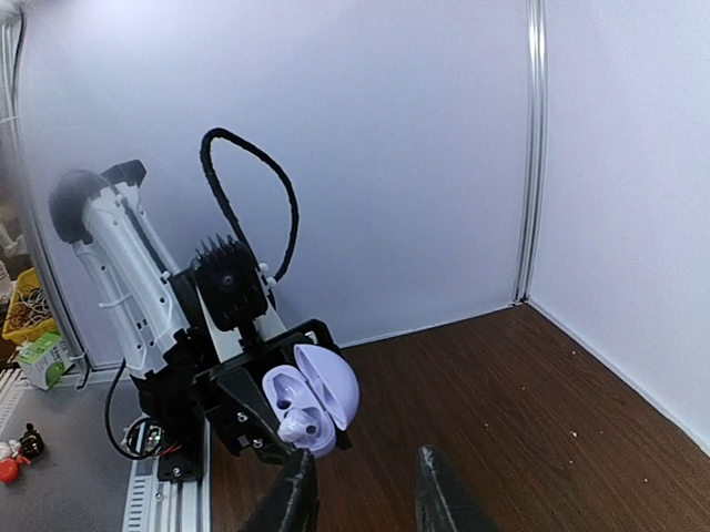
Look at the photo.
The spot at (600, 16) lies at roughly 48 cm from the camera.
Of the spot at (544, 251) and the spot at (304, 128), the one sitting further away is the spot at (544, 251).
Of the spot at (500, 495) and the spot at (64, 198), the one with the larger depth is the spot at (500, 495).
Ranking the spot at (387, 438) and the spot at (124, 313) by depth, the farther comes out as the spot at (387, 438).
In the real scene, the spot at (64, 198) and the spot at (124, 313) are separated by 16 cm, point to point.
